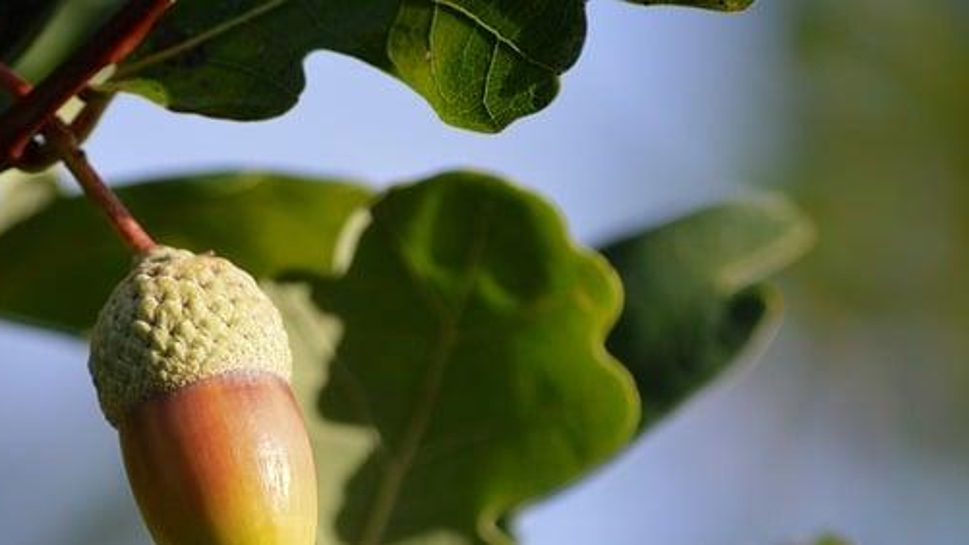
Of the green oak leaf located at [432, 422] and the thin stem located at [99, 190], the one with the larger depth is the green oak leaf.
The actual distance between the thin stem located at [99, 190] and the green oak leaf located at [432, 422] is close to 9 cm.
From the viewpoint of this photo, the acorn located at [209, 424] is 28 cm away.
